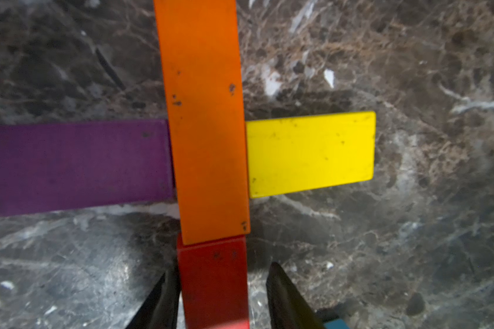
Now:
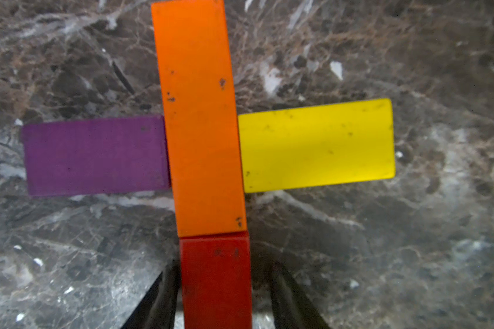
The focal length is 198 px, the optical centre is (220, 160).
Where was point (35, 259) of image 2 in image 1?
[3, 283]
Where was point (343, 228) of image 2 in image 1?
[325, 220]
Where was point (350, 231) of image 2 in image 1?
[330, 222]
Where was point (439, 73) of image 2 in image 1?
[405, 87]
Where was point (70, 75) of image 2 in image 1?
[37, 61]
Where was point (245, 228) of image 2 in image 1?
[249, 231]
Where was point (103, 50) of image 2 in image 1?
[82, 32]
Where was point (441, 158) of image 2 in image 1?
[399, 158]
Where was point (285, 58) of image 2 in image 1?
[285, 62]
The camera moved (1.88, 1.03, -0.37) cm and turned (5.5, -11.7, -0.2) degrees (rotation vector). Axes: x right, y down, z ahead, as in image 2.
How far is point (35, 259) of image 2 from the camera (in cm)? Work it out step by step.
In image 1: (3, 283)
Lens distortion: small, but non-square pixels can throw off triangulation
Depth ≈ 9.8 cm
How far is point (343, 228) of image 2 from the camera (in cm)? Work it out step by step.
In image 1: (325, 220)
Lens distortion: small
With the camera's turn undone = (325, 220) rotated by (-5.5, 11.7, 0.2) degrees = (389, 253)
Disparity in x = 389 − 343 = 46 px
Pixels from centre = 389 − 220 = 169 px
Depth = (focal length × move right − pixels from centre × move ahead) ÷ disparity = (198 × 1.88 − 169 × (-0.37)) ÷ 46 = (372.24 − (-62.53)) ÷ 46 = 434.77 ÷ 46 = 9.5 cm
